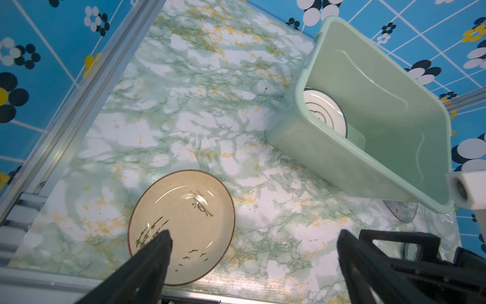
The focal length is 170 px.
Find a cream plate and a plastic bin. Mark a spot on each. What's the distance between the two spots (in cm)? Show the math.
Cream plate: at (186, 204), depth ≈ 33.7 cm
Plastic bin: at (390, 162), depth ≈ 44.3 cm
Gap in the image plane ≈ 49.6 cm
Depth gap = 44.3 − 33.7 = 10.6 cm
Distance = √(gap in the image plane² + depth gap²) = √(49.6² + 10.6²) = 50.7 cm
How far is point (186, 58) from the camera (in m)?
0.43
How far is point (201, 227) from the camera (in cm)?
33.4
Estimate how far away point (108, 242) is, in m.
0.29
